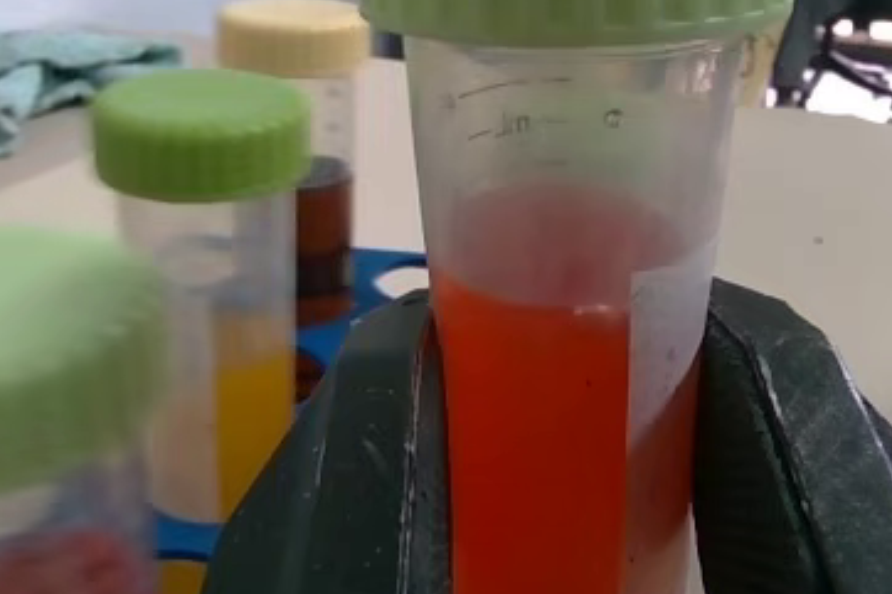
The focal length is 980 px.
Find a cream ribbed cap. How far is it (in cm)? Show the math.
Location: (274, 35)
Opposite edges: (218, 36), (368, 36)
Size in the image = 368 - 218 = 150 px
Physical size ≈ 3.3 cm
Distance from the camera = focal length * physical size / size in the image = 980 * 3.3 / 150 = 21.6 cm
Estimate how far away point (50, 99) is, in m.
0.541
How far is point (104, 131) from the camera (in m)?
0.146
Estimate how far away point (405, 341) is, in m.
0.082
